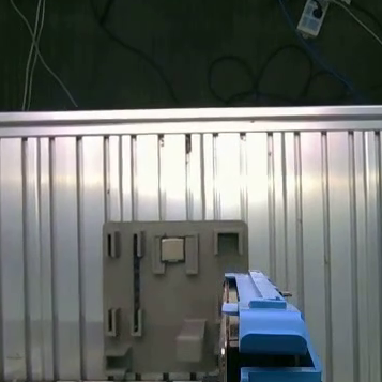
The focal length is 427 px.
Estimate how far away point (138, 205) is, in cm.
61.9
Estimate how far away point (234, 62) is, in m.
1.467
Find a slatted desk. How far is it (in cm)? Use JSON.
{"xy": [373, 239], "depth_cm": 62.4}
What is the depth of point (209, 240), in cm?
61.0
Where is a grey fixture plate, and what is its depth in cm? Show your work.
Position in the image: (175, 292)
Edges: (176, 221), (176, 373)
Size in pixels = 373 - 221 = 152 px
Physical size ≈ 21.7 cm
Depth = focal length * physical size / size in pixels = 427 * 21.7 / 152 = 61.0 cm
